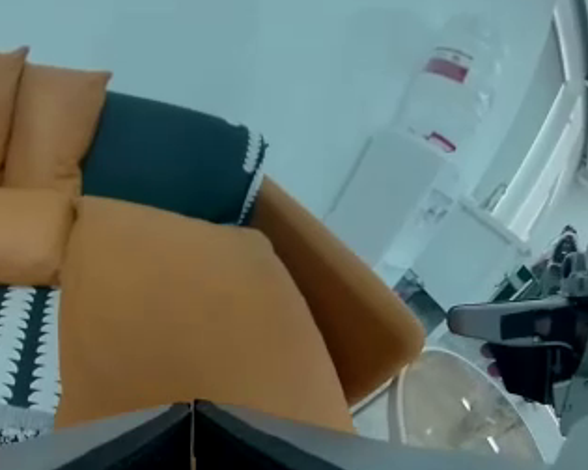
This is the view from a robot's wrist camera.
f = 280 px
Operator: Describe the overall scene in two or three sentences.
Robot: A tilted view shows a living area with orange cushioned seating and dark green fabric with a white pattern. Behind it, a large clear bottle sits upside down on a white dispenser against a pale wall. Parts of robotic or gripper hardware show at the bottom and right edges.
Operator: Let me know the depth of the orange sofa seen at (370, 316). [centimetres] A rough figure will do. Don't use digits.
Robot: Fifty-two centimetres
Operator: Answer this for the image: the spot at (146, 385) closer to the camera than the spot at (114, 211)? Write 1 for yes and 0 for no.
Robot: 1
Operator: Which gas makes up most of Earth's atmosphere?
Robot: Nitrogen
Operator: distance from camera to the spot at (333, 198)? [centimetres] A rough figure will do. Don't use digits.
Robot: One hundred fourteen centimetres
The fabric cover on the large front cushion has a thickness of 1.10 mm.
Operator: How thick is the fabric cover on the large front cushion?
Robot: The fabric cover is 1.10 mm thick.
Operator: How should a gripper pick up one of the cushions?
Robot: Pinch a corner or edge gently, then lift.
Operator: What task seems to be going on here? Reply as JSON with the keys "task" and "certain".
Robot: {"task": "tidying or arranging cushions on the seating", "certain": false}
